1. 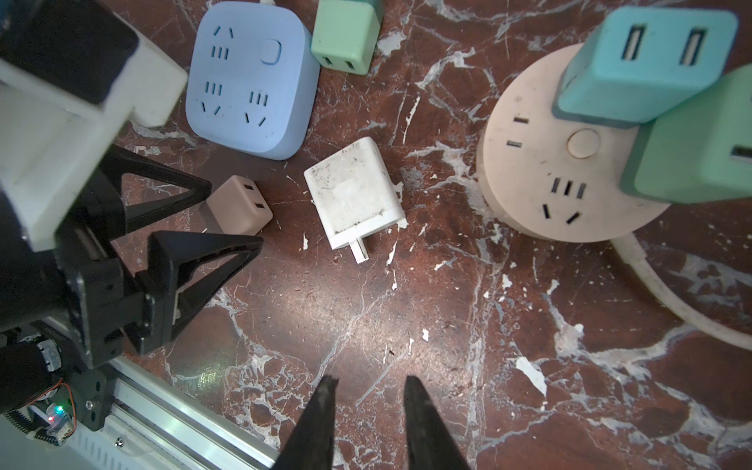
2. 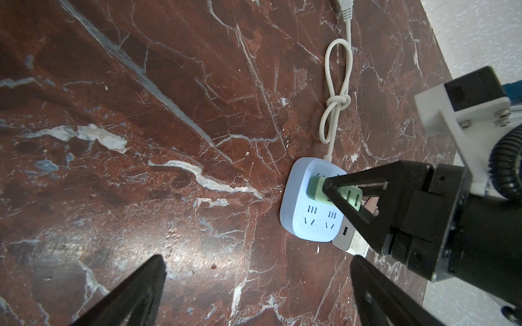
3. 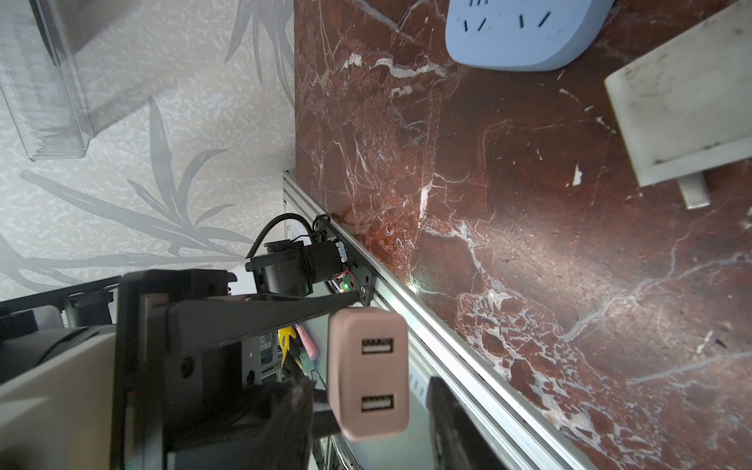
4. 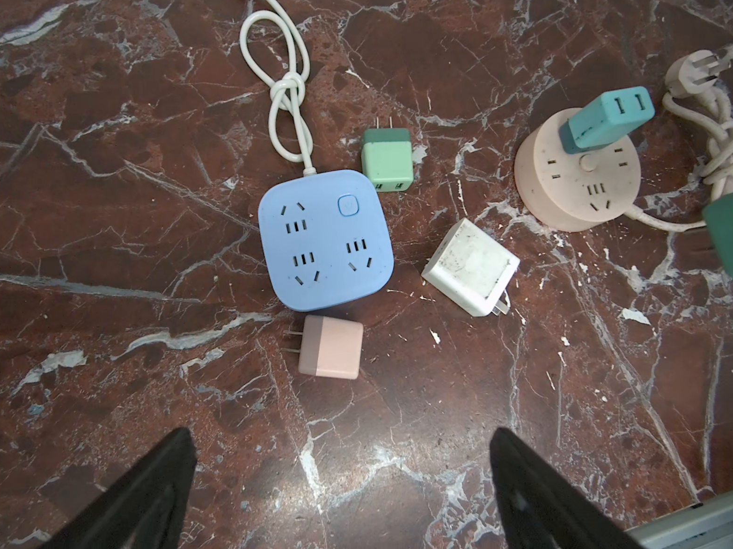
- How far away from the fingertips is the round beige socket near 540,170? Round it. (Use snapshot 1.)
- 14 centimeters
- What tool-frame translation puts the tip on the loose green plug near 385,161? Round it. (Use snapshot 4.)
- 4 centimeters right, 4 centimeters up and 21 centimeters forward
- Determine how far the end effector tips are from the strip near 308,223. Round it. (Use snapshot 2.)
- 15 centimeters
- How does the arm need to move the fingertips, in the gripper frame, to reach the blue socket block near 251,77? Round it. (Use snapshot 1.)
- 8 centimeters left, 10 centimeters up and 16 centimeters forward
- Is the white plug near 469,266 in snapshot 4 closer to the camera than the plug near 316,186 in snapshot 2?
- no
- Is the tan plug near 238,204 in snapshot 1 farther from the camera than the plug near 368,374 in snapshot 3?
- yes
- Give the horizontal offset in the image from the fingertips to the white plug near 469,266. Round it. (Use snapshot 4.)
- 10 centimeters right
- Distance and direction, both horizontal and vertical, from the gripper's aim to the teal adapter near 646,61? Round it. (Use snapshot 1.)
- 11 centimeters right and 10 centimeters up
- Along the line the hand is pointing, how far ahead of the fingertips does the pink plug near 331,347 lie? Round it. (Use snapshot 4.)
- 13 centimeters
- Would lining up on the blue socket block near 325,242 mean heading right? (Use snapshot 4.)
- no
